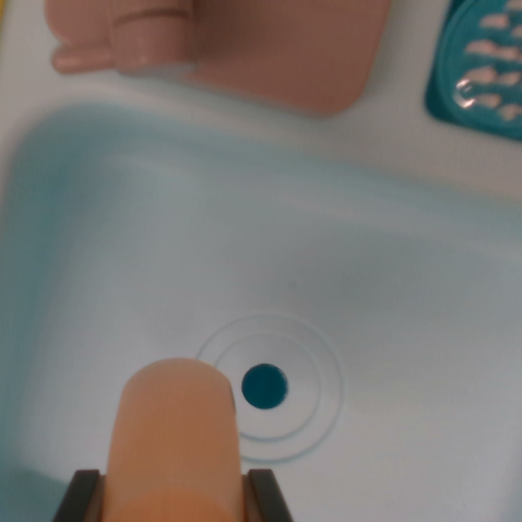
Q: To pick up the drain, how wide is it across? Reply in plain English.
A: Roughly 1.8cm.
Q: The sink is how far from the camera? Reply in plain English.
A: 23.0cm.
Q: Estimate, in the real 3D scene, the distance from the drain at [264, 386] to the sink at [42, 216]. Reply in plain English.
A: I'd say 10.7cm.
